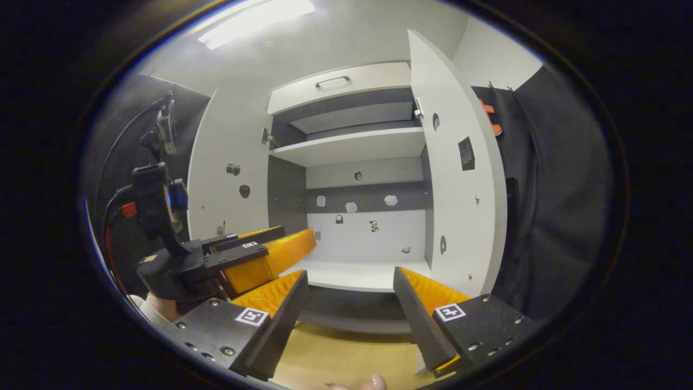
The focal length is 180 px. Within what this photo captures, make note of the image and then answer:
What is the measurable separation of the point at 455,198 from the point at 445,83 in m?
0.178

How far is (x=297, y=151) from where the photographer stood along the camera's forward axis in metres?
0.518

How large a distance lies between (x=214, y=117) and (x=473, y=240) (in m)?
0.568

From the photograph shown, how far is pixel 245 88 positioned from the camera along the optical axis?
1.200 feet

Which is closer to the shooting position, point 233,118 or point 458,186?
point 458,186

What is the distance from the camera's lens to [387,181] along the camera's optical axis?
644mm

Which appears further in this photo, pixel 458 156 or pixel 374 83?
pixel 374 83

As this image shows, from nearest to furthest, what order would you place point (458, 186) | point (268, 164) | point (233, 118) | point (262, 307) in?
point (262, 307) < point (458, 186) < point (233, 118) < point (268, 164)

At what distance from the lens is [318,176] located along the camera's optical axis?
72.9 cm

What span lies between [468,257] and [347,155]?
51.9cm

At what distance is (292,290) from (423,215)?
23.43 inches

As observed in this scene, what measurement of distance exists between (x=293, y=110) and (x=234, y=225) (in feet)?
1.495

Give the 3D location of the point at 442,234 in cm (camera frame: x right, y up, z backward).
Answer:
(17.5, -7.3, -28.0)

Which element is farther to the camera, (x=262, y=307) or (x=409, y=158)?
(x=409, y=158)

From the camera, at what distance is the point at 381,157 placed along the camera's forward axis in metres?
0.620

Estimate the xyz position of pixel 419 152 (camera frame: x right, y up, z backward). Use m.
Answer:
(0.249, 0.184, -0.545)

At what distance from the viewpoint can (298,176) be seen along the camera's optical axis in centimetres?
68.7

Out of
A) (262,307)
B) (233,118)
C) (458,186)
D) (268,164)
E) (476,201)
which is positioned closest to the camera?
(262,307)

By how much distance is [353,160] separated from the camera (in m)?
0.665

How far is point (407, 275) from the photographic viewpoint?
0.403 feet

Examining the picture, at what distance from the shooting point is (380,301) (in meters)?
0.539

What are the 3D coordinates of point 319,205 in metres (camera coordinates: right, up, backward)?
(-0.119, -0.028, -0.728)

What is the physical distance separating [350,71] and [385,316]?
966 millimetres
